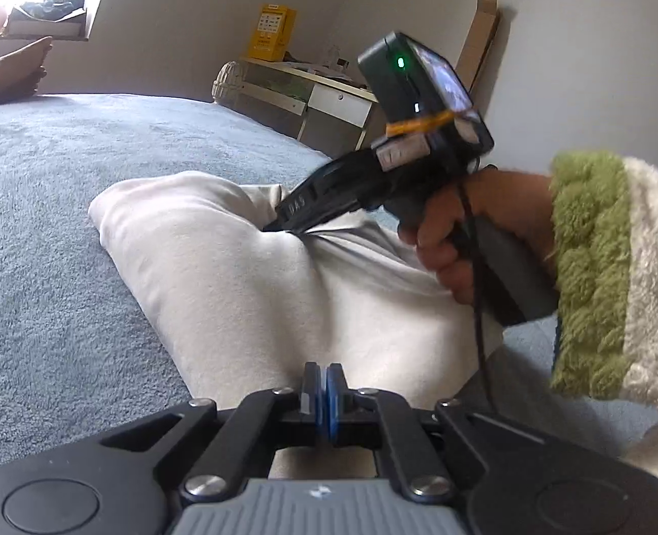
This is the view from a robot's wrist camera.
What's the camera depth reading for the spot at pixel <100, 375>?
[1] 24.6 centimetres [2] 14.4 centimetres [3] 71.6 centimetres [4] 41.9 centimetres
[2]
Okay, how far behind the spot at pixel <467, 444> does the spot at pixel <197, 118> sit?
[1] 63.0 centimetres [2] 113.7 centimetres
[1]
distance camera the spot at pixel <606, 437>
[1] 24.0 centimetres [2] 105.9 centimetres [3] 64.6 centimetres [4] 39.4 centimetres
[1]
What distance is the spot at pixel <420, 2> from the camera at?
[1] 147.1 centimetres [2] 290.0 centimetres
[1]
